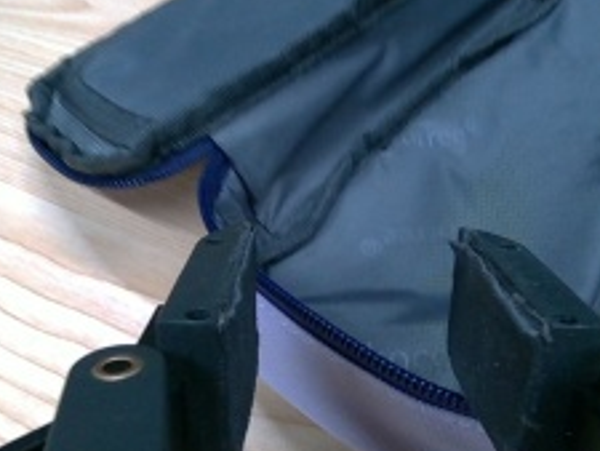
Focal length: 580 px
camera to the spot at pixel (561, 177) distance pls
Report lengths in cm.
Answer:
18.6cm.
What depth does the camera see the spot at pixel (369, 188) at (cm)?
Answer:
19.1cm.
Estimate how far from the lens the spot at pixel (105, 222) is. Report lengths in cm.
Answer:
19.8cm.
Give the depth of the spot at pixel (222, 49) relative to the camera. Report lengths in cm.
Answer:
19.0cm.
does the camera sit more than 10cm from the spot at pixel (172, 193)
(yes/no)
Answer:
Yes.
